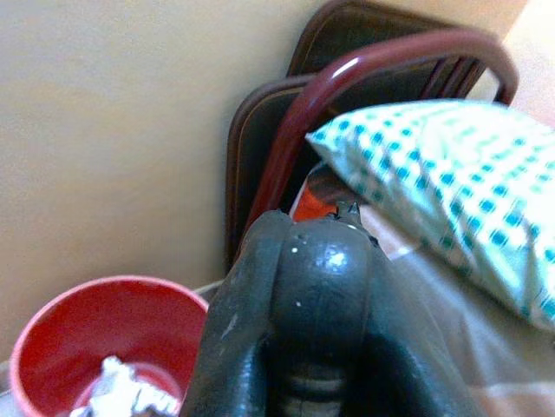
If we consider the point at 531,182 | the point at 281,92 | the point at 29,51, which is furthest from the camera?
the point at 281,92

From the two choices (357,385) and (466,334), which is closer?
(357,385)

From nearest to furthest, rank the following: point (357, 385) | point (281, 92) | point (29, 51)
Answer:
point (357, 385), point (29, 51), point (281, 92)

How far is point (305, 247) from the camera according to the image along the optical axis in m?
0.06

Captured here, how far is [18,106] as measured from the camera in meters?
0.42

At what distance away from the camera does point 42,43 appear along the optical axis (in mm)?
391

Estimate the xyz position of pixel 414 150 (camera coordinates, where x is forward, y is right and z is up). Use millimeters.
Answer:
(462, 178, 70)

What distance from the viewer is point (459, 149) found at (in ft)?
1.52

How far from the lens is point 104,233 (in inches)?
23.96

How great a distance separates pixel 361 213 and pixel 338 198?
0.04m

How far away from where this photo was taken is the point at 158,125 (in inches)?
21.11

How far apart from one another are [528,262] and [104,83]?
21.46 inches

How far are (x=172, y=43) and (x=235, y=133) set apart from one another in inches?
6.43

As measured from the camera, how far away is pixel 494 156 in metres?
0.47

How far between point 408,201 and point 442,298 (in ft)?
0.42

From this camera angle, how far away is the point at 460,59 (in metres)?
0.71

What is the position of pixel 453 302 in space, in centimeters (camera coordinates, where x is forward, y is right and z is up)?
(43.2, 21.5, -12.1)

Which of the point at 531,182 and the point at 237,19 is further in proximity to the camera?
the point at 237,19

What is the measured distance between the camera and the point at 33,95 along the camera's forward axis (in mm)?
419

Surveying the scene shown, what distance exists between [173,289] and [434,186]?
480mm

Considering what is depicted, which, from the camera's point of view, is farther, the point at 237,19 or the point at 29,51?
the point at 237,19

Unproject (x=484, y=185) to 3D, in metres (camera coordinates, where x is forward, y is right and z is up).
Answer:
(0.424, 0.247, 0.022)

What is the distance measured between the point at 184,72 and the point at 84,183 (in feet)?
0.74
